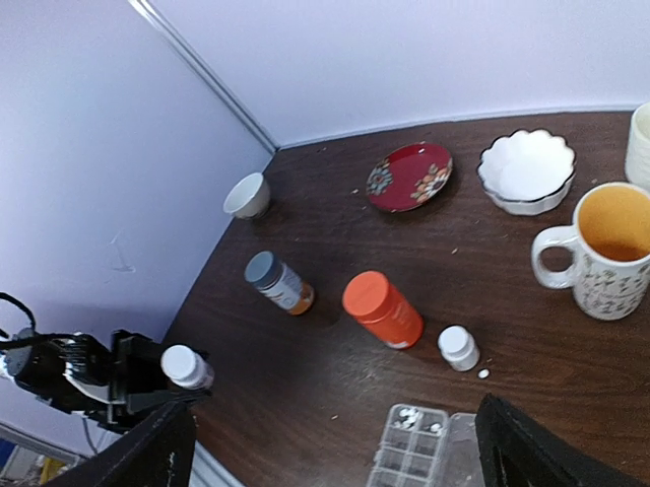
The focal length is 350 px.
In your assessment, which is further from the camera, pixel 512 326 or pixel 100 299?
pixel 100 299

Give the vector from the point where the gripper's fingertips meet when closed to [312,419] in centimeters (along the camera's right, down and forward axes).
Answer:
(-2.5, 17.8, 31.7)

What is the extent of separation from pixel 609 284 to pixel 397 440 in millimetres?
268

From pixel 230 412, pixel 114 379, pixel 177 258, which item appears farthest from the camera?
pixel 177 258

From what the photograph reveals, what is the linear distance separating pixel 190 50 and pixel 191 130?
22.2cm

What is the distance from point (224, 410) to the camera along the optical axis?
19.43 inches

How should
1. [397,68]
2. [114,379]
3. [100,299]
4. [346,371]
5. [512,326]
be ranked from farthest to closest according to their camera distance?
[100,299]
[397,68]
[346,371]
[512,326]
[114,379]

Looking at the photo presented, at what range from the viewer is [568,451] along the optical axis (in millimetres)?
54

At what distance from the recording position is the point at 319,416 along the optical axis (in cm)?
40.5

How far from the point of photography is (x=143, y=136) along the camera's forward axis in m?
0.718

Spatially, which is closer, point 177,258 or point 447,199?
point 447,199

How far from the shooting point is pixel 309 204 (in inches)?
27.51

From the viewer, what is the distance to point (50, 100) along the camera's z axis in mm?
532

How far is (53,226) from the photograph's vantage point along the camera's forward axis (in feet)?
1.870

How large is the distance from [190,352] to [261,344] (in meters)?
0.296

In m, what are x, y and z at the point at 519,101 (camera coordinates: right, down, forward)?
(0.341, -0.250, 0.522)

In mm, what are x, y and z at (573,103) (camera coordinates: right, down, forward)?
(422, -238, 462)

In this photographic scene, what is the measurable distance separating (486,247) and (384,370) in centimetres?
20.5

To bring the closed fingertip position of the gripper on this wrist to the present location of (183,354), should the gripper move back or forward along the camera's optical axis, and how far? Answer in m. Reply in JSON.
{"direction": "forward", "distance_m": 0.160}

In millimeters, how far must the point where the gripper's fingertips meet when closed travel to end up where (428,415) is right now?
293

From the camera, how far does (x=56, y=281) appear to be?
577mm

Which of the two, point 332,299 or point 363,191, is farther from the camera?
point 363,191

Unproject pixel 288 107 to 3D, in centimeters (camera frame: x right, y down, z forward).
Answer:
(-10.3, -33.7, 82.1)

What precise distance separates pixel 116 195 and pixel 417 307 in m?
0.678

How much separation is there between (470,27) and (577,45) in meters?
0.178

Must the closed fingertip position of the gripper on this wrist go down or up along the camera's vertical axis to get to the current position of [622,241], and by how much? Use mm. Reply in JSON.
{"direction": "up", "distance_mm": 54}

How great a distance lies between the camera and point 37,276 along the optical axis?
1.781 feet
